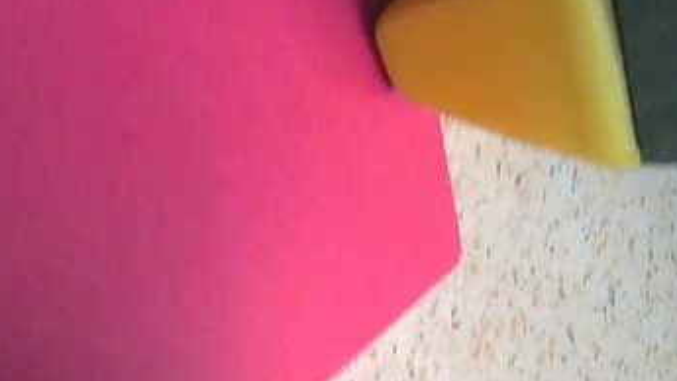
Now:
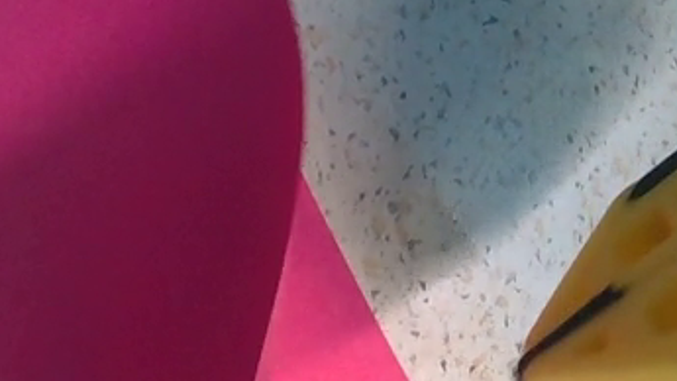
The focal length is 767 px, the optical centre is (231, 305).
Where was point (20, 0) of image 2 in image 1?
out of view
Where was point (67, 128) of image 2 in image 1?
out of view
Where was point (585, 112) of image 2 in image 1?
out of view
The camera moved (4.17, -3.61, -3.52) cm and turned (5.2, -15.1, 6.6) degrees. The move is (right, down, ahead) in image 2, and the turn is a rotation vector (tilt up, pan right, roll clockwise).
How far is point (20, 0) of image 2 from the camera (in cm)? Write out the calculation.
Same point in image 1: out of view, so can't triangulate
Depth by eye ≈ 12.5 cm
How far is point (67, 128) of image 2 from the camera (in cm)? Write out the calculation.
Same point in image 1: out of view, so can't triangulate
Depth by eye ≈ 13.0 cm
